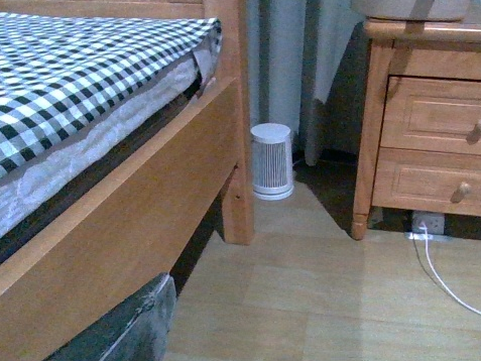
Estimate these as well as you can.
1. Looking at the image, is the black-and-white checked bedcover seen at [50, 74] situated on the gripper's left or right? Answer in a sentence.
For alignment with the black-and-white checked bedcover seen at [50, 74], the direction of travel is left.
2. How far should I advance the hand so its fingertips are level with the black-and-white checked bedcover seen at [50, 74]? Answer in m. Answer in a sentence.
The forward offset of the black-and-white checked bedcover seen at [50, 74] from the gripper's fingertips along the gripper's axis is 0.293 metres.
